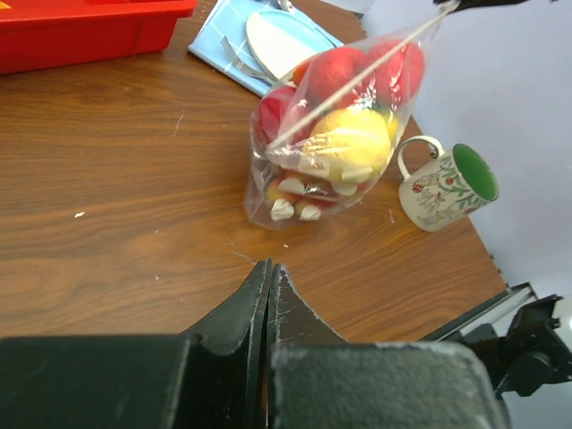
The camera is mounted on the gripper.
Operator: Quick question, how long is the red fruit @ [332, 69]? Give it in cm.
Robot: About 5cm
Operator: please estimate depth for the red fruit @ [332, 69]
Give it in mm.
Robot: About 272mm
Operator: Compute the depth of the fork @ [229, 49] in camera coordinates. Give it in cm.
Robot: About 51cm
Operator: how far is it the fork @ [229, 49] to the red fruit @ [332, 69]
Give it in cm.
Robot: About 30cm
